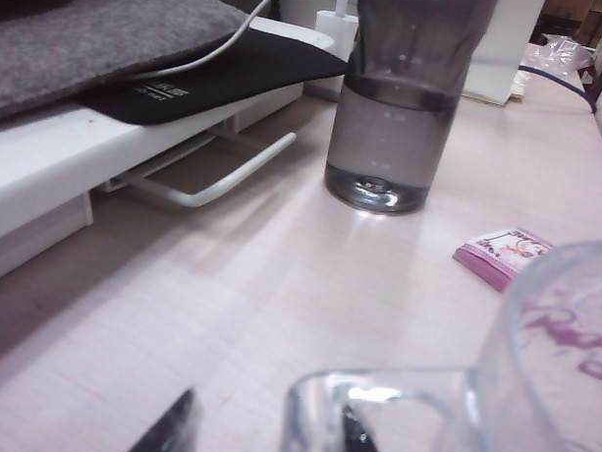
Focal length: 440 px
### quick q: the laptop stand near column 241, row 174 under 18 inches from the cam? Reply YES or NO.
YES

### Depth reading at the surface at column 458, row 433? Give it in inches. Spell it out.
six inches

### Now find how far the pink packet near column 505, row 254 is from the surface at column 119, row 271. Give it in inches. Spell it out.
eight inches

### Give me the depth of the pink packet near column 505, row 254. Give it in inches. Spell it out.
ten inches

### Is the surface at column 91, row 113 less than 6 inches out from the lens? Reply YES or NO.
NO

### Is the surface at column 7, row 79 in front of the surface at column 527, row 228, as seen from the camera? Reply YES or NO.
YES

